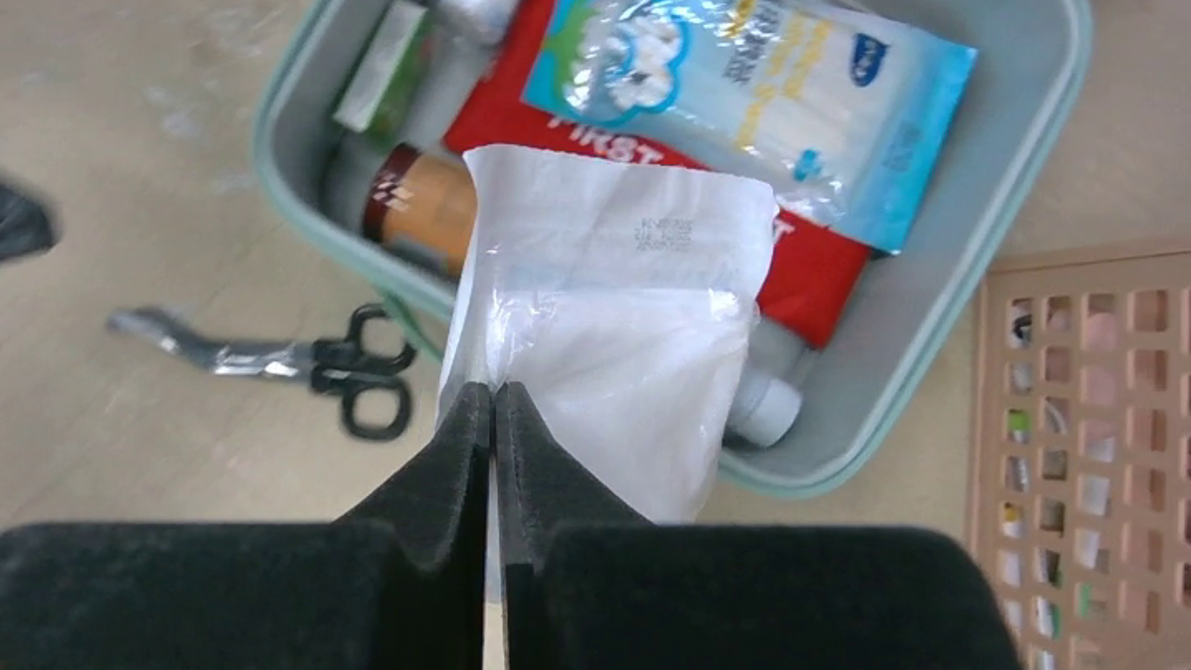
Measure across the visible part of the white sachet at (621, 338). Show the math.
True span ≈ 7.6 cm
Opposite edges: (452, 316), (746, 355)
Span in the image = sqrt((746 - 452)^2 + (355 - 316)^2) = 297 px
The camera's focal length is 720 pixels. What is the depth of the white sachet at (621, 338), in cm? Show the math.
Distance from the camera = focal length * true span / span in the image = 720 * 7.6 / 297 = 18.4 cm
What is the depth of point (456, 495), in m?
0.087
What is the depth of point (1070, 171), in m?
0.339
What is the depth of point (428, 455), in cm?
10.2
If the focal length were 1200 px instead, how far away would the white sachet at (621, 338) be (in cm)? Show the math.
Distance from the camera = focal length * true span / span in the image = 1200 * 7.6 / 297 = 30.7 cm
